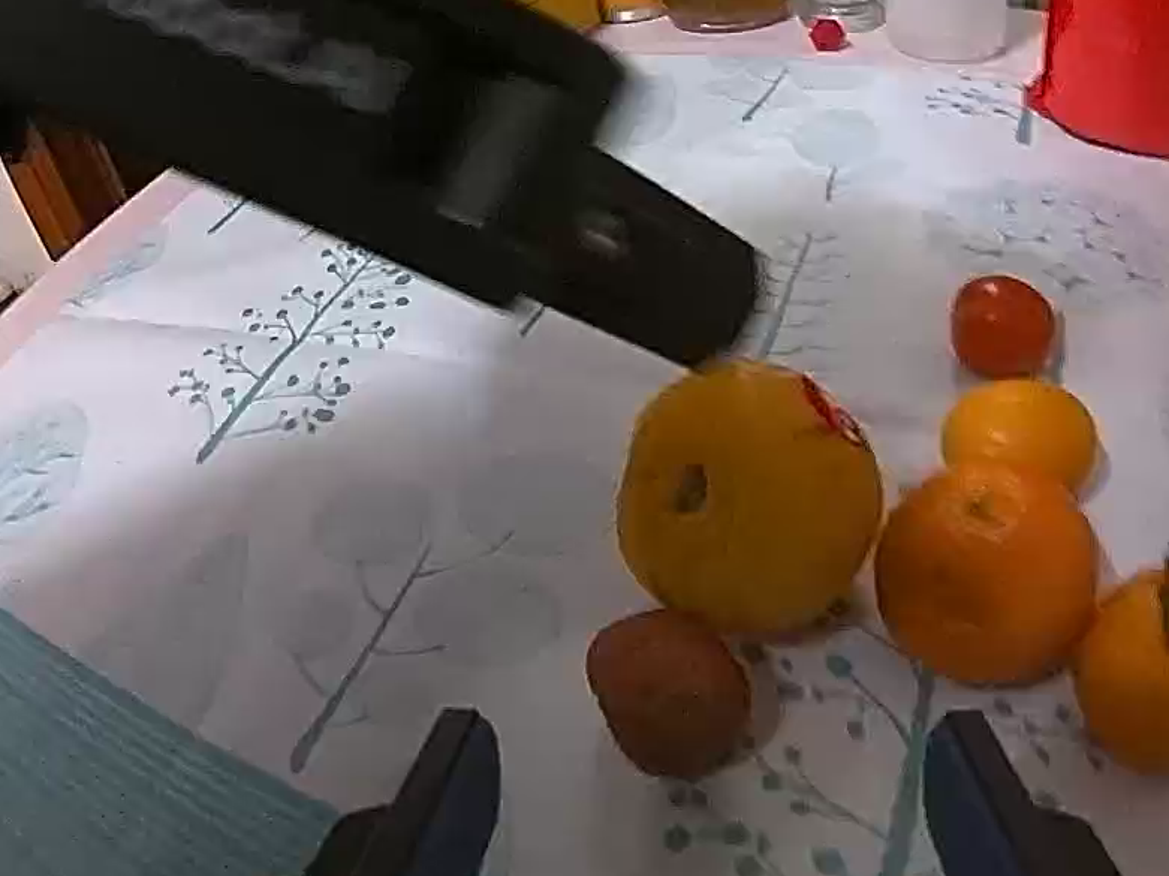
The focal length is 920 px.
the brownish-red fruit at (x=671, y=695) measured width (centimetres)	3
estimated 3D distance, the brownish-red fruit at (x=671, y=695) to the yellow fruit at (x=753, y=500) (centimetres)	4
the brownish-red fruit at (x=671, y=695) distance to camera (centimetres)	16
